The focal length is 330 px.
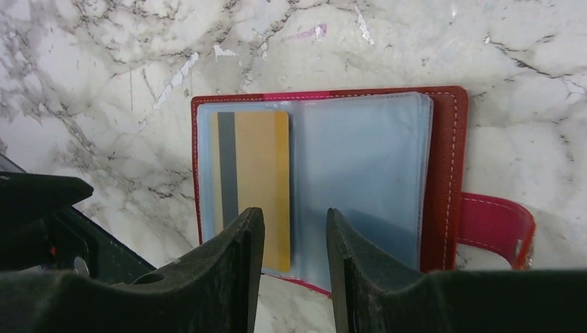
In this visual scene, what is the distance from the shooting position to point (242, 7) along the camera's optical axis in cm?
18.1

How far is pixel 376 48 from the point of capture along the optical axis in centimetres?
14.2

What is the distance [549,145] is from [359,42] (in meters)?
0.084

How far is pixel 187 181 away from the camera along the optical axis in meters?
0.230

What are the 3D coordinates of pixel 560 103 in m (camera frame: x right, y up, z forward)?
(0.091, 0.022, 0.108)

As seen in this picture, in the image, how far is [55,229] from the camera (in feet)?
1.182

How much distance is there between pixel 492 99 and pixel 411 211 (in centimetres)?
5.3

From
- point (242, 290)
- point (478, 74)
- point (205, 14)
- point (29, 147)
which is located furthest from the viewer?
point (29, 147)

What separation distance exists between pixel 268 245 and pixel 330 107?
0.272 feet

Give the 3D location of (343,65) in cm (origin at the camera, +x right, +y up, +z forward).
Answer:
(2.3, 4.6, 15.2)

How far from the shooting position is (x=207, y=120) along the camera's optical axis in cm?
19.4

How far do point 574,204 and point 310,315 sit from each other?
13.6cm

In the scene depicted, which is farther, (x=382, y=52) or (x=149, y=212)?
(x=149, y=212)

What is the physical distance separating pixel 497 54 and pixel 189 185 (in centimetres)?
19.2

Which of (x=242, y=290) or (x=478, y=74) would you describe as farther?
(x=478, y=74)

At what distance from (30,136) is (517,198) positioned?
46.5 centimetres

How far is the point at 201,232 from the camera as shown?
0.222 m

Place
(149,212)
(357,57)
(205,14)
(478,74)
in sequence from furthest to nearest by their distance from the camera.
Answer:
(149,212)
(205,14)
(357,57)
(478,74)

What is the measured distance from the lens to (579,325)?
2.9 centimetres

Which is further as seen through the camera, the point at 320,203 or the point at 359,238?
the point at 320,203

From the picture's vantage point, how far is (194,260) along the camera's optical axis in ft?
0.283

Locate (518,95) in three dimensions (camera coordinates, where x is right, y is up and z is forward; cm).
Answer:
(8.1, 2.5, 11.5)

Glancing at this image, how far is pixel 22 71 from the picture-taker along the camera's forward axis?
14.36 inches
